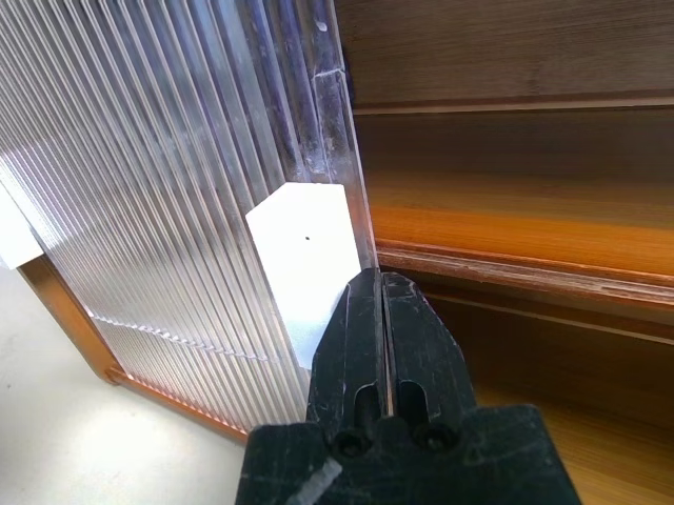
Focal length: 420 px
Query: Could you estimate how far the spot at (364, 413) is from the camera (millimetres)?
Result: 69 mm
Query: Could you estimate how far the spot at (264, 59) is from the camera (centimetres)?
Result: 11.0 cm
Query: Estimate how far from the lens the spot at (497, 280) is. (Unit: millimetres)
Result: 249 mm
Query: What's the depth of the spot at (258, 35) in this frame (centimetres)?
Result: 10.9 cm
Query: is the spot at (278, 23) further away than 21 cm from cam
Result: nope
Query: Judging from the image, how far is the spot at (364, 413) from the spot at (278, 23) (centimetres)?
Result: 9.1 cm
